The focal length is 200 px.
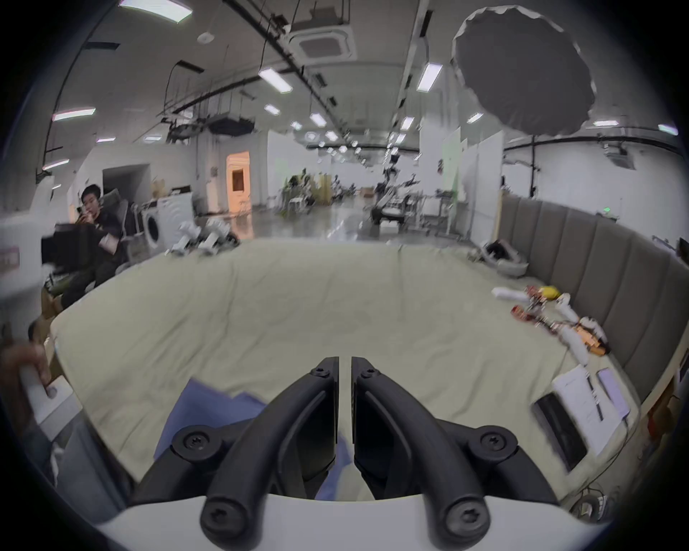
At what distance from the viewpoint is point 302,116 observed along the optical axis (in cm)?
606.9

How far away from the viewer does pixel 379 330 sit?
414 mm

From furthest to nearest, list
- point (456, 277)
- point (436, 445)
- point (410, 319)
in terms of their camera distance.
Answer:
1. point (456, 277)
2. point (410, 319)
3. point (436, 445)

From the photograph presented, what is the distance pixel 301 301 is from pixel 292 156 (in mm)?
7708

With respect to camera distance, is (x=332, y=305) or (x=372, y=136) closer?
(x=332, y=305)

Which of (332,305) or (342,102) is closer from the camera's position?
(332,305)

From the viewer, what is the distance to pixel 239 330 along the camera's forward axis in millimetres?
385

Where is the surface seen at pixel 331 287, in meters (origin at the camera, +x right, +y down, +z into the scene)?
(-0.037, 0.033, 0.584)

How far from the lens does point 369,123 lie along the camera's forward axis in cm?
621.7

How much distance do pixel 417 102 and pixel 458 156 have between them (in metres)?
3.956

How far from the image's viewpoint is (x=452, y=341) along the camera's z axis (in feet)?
1.227

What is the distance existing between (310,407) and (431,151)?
658.9 cm

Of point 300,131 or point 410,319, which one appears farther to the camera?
point 300,131

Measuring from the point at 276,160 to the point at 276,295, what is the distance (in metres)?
7.513

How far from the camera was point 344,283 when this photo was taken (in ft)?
2.007

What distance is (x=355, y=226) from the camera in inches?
163.03

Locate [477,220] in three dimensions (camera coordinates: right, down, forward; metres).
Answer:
(2.186, -0.910, 2.839)

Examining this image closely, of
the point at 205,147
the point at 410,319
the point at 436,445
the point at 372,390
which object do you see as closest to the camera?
the point at 436,445

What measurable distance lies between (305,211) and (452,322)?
19.633 feet

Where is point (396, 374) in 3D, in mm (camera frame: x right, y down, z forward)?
(86, 163, 307)

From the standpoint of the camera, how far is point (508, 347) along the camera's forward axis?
33.4 centimetres

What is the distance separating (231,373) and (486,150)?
368.8cm

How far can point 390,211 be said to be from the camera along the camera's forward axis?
4.030 meters
